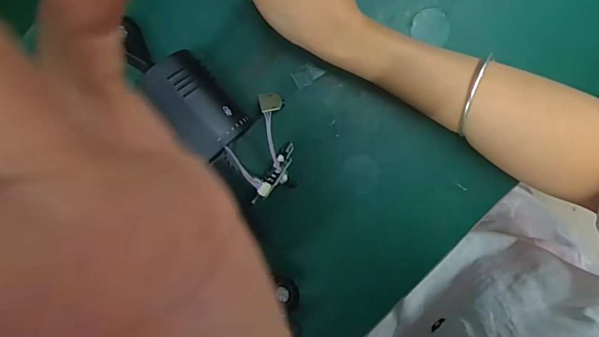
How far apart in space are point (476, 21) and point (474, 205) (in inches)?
5.50

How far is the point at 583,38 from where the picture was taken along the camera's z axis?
0.302m

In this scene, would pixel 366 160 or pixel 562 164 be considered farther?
pixel 366 160

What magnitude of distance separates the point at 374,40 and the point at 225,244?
0.686 ft

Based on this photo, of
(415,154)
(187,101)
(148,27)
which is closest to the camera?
(187,101)

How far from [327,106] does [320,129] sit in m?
0.018

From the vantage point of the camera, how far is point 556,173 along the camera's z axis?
271mm

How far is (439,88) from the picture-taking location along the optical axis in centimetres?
26.2

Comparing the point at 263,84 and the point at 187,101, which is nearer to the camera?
the point at 187,101

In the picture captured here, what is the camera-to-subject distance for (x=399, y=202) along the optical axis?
327 millimetres

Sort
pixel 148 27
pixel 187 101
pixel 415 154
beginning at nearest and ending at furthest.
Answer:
pixel 187 101 < pixel 148 27 < pixel 415 154

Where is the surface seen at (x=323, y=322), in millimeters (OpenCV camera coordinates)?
(19, 120, 319)

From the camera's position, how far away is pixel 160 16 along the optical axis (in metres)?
0.299

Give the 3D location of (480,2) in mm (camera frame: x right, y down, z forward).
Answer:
(133, -122, 297)

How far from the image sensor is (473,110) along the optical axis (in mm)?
260

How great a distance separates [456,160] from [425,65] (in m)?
0.091

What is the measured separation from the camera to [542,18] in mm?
300

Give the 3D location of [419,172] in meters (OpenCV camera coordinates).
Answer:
(0.096, 0.004, 0.323)

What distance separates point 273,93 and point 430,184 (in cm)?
14.2

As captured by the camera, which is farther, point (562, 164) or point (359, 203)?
point (359, 203)

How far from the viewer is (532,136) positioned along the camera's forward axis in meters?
0.261

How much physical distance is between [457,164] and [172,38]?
23.3 centimetres

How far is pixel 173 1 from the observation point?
1.008 ft
